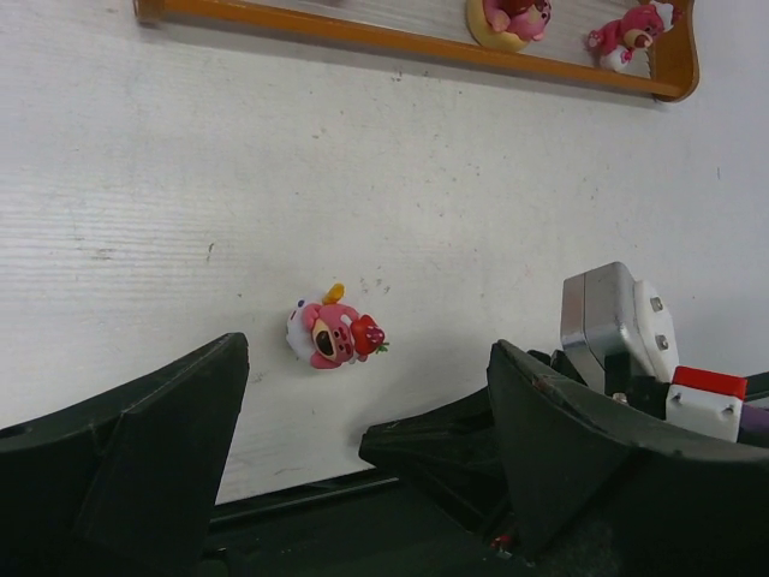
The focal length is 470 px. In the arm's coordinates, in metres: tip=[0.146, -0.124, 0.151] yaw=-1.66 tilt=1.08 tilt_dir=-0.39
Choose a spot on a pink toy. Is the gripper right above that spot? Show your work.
Pink toy: pixel (327, 333)
Going straight down, the gripper lands at: (255, 348)
Gap right in the picture ≈ 0.018 m
Gap up in the picture ≈ 0.007 m
Picture right, in the arm's axes = (cos(yaw), sin(yaw)) = (cos(-1.66), sin(-1.66)) = (-0.089, -0.996)
Picture up, in the arm's axes = (-sin(yaw), cos(yaw)) = (0.996, -0.089)
Move = gap right × picture right + gap up × picture up = 0.018 × (-0.089, -0.996) + 0.007 × (0.996, -0.089) = (0.005, -0.019) m
Target = tip + move = (0.146, -0.124) + (0.005, -0.019) = (0.151, -0.143) m
Length of the move = √(0.005² + (-0.019)²) = 0.01965 m
Lined up (within 0.02 m)? 0.01965 < 0.02, so yes
